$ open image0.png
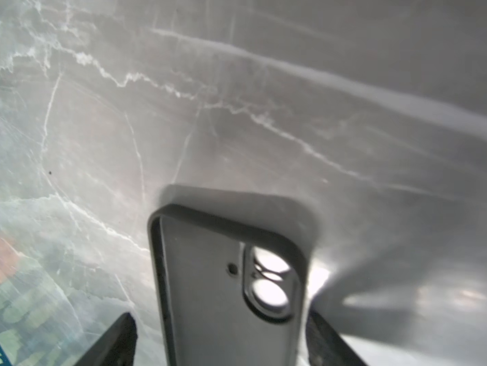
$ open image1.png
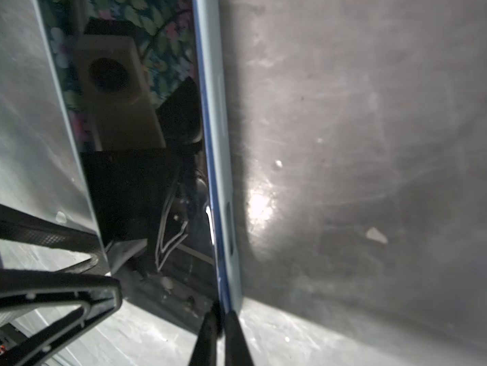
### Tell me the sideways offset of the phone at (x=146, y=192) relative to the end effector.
left: 3.0cm

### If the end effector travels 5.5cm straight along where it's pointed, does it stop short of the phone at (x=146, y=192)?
nope

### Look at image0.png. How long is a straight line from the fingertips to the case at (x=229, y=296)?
2.0cm

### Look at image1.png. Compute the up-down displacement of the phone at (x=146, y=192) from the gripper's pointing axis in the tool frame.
up: 4.2cm

